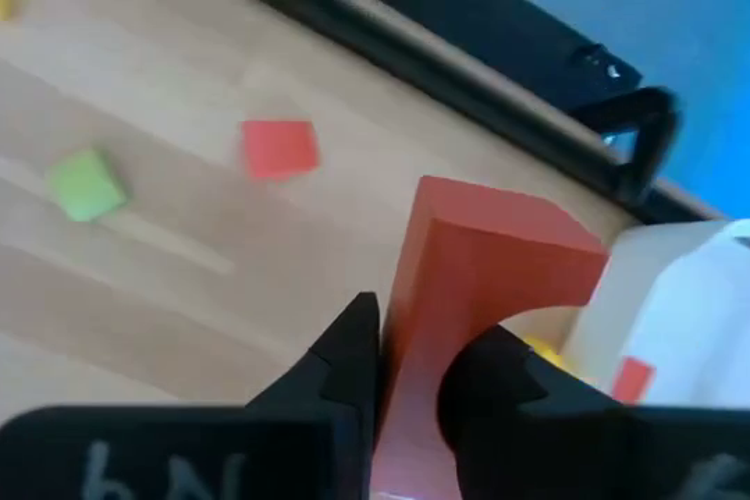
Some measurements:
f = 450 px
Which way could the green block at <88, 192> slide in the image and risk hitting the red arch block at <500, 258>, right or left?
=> right
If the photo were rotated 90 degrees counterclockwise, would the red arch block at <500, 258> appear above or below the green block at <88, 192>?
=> above
